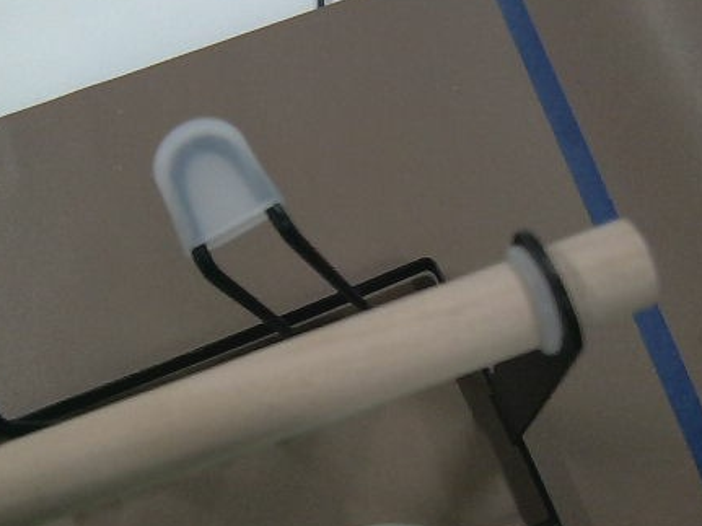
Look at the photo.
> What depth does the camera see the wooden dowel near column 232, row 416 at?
About 0.107 m
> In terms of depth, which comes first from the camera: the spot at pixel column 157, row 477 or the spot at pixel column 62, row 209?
The spot at pixel column 157, row 477
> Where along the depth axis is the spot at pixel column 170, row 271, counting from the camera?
About 0.313 m
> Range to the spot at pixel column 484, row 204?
About 0.304 m
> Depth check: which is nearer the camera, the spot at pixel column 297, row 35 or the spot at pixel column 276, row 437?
The spot at pixel column 276, row 437
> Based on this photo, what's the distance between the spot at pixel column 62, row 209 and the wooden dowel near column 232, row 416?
About 0.251 m
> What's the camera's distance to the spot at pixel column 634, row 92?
About 0.311 m
